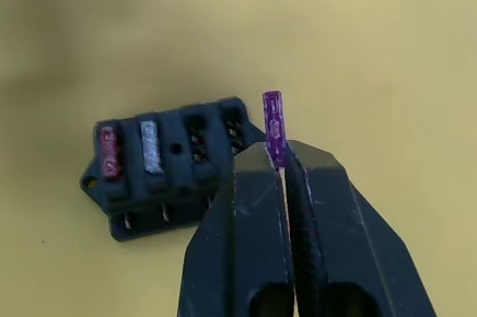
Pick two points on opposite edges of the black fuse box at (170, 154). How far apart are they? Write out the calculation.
True span ≈ 4.5 cm
Opposite edges: (163, 112), (183, 225)
Apparent span = √((183 - 163)² + (225 - 112)²) = 115 px
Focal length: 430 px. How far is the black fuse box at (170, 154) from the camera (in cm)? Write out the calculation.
Distance from the camera = focal length · true span / apparent span = 430 · 4.5 / 115 = 16.8 cm
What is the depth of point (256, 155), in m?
0.085
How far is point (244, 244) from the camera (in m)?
0.063
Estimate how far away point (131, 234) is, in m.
0.168
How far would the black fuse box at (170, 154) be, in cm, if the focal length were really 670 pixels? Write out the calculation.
Distance from the camera = focal length · true span / apparent span = 670 · 4.5 / 115 = 26.2 cm
